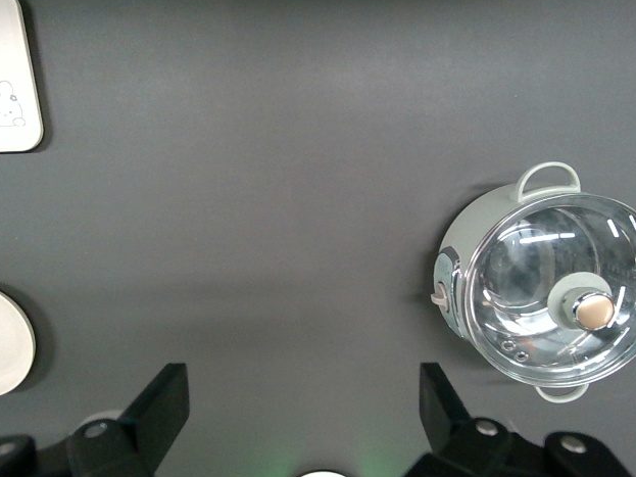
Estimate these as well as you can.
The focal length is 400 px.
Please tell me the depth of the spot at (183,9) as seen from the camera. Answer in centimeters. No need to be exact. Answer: I'd estimate 54 cm.
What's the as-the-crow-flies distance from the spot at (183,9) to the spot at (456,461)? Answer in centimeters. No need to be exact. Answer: Somewhere around 61 cm.
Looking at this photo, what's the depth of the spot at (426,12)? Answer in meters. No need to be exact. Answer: 0.53 m.
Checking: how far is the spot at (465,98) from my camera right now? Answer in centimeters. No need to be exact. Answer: I'd say 55 cm.
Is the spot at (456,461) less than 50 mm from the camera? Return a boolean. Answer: False
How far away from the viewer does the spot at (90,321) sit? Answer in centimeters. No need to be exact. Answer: Its depth is about 63 cm.
